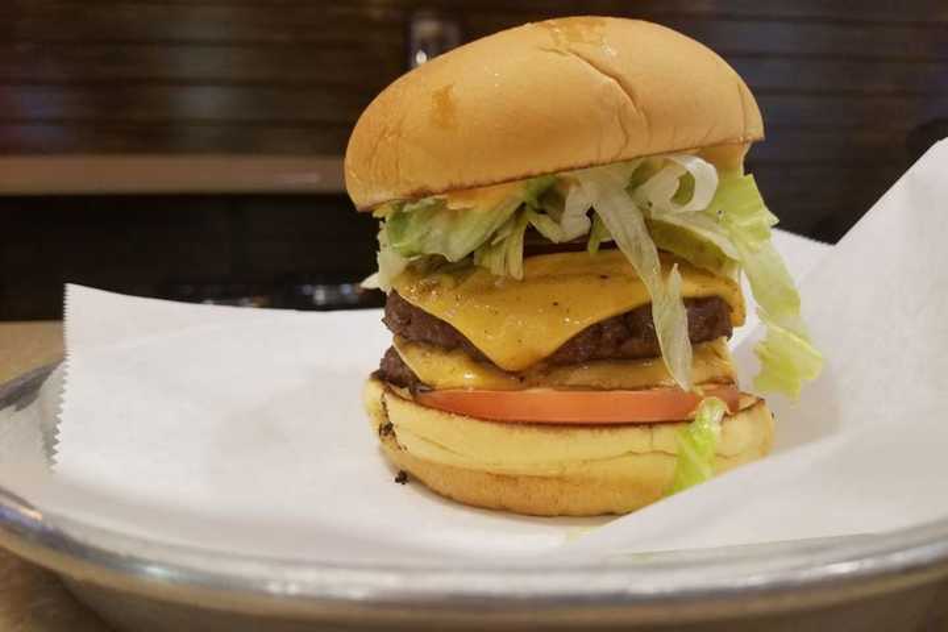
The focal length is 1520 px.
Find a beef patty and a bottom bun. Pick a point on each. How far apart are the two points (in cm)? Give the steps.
Beef patty: at (574, 350), depth ≈ 41.3 cm
Bottom bun: at (558, 477), depth ≈ 41.3 cm
Difference in the image plane ≈ 3.5 cm
Depth difference = 41.3 - 41.3 = 0.0 cm
Straight-line distance = √(difference in the image plane² + depth difference²) = √(3.5² + 0.0²) = 3.5 cm
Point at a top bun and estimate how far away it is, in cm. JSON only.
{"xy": [547, 108], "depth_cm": 39.2}
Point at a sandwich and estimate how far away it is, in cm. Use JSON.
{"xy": [570, 270], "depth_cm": 41.8}
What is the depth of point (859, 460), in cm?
34.2
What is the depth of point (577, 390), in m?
0.41
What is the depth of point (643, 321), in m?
0.41
